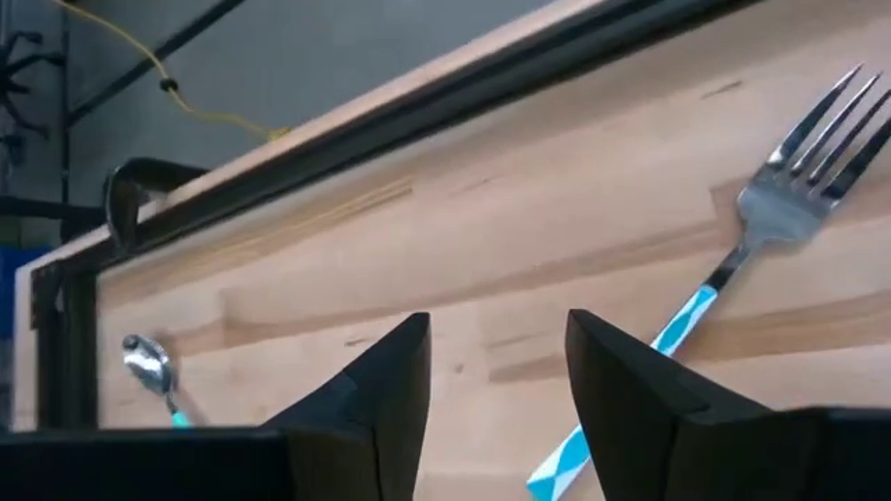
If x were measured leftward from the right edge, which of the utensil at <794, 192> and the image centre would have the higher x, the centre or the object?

The centre.

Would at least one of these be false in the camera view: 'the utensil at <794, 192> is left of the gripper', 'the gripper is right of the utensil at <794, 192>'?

Yes.

